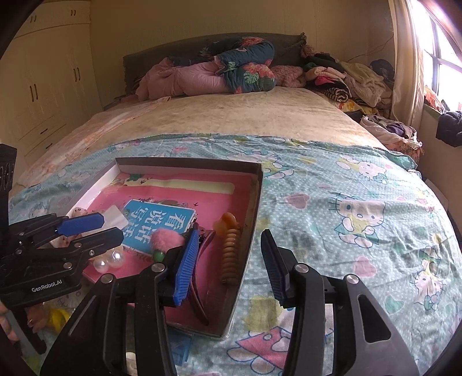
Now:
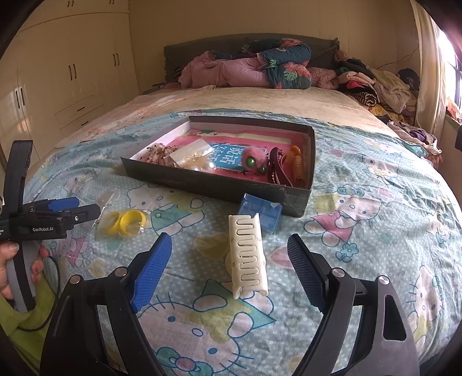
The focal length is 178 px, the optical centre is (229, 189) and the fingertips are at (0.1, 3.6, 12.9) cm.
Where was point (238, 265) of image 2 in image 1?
out of view
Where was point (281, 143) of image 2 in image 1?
[220, 193]
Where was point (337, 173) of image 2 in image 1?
[294, 245]
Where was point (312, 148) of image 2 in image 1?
[256, 208]
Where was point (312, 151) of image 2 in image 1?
[255, 214]
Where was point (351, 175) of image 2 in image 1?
[315, 249]
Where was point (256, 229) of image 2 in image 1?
out of view
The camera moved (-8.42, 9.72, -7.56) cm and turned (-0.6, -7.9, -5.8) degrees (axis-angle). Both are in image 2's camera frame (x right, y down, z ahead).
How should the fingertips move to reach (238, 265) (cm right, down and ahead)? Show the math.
Same point in image 1: out of view, so can't triangulate
Depth by eye ≈ 12.9 cm
Right of the camera ≈ 0.8 cm
Down from the camera ≈ 5.9 cm
From the fingertips = (right, down, depth) − fingertips = (0.8, 5.9, 12.9) − (0.1, 3.6, 12.9) = (0.7, 2.3, 0.0) cm
Would closing now pinch that exact spot? no
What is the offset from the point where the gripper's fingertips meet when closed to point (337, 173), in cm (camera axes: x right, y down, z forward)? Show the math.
Same point in image 1: (294, 245)
Lens distortion: too large to triangulate
Depth by eye ≈ 24.8 cm
Right of the camera ≈ 17.5 cm
Down from the camera ≈ -2.7 cm
From the fingertips = (right, down, depth) − fingertips = (17.5, -2.7, 24.8) − (0.1, 3.6, 12.9) = (17.4, -6.3, 11.9) cm
Would closing now pinch that exact spot? no
